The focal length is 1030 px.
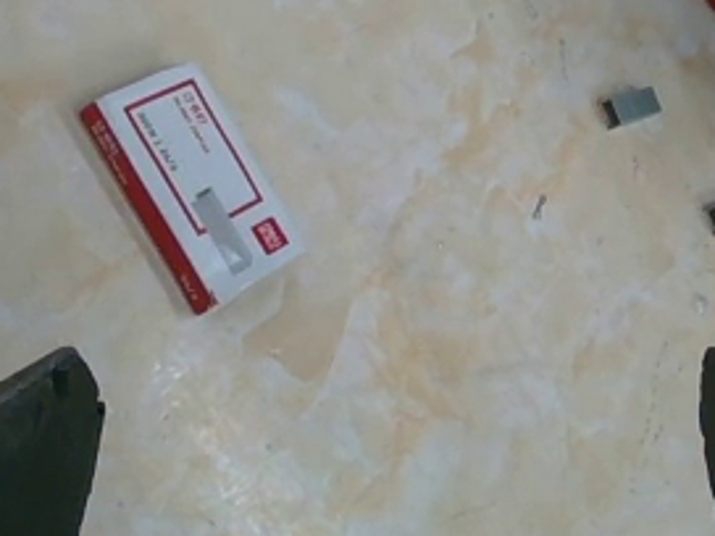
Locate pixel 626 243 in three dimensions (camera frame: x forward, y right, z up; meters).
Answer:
(0.424, 0.112, 0.010)

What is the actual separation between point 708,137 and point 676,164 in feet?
0.105

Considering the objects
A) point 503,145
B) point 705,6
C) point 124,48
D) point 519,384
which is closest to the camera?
point 124,48

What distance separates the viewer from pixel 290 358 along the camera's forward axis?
1.051 ft

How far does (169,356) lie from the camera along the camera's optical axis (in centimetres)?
29.8

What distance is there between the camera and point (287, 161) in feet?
1.114

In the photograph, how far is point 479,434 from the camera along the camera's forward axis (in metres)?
0.353

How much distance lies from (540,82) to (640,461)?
15.7 cm

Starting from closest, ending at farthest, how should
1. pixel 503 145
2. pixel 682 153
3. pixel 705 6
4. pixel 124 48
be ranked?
pixel 124 48
pixel 503 145
pixel 682 153
pixel 705 6

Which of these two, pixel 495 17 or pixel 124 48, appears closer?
pixel 124 48

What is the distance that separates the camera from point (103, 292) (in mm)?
292

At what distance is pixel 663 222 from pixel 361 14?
0.537ft

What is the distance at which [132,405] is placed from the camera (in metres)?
0.288

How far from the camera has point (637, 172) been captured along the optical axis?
440mm

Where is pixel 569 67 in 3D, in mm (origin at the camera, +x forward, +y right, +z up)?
(433, 90, 86)

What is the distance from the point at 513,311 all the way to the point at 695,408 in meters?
0.101

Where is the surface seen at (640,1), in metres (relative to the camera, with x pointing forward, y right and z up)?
(0.474, 0.133, 0.125)

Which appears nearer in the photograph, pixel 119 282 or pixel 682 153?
pixel 119 282

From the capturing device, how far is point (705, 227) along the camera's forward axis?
1.496 feet

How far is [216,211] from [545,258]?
5.71 inches

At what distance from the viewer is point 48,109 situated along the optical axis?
0.297 metres

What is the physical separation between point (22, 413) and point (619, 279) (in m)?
0.327

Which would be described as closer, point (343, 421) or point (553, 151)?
point (343, 421)
